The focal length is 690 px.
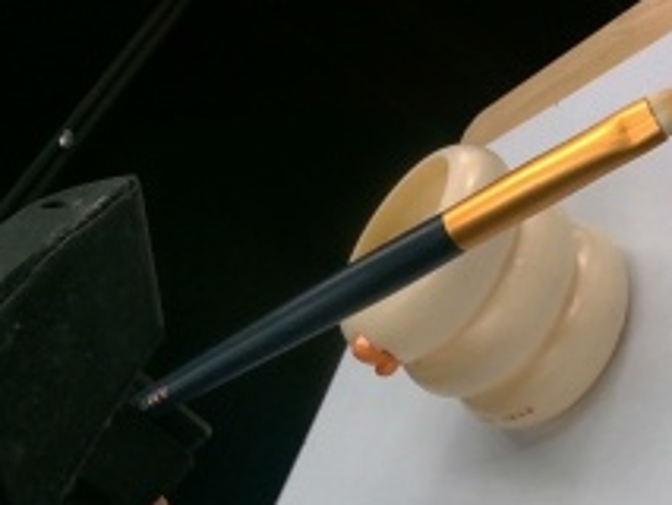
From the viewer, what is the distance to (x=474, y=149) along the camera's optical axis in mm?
274

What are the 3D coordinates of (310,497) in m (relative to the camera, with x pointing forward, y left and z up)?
(0.479, 0.015, -0.166)

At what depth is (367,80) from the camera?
57.64 inches

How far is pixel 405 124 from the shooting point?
58.42 inches

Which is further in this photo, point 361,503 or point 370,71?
point 370,71

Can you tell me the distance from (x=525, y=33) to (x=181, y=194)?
2.625 feet

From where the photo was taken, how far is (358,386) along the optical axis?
0.507m

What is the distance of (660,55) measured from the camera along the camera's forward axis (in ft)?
1.210

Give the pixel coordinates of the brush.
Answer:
[474,206]

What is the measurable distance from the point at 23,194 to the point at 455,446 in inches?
36.98

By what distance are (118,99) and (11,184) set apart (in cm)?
21.7

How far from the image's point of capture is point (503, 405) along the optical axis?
0.282 meters

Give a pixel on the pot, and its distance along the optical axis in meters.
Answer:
[522, 307], 0.258 meters

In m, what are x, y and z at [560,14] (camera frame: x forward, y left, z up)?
(1.380, -0.474, 0.506)

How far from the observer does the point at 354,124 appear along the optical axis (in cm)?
143.3

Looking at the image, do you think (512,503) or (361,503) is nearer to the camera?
(512,503)

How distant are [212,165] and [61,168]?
9.75 inches

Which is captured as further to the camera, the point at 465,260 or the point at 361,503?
the point at 361,503

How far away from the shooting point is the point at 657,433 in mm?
235
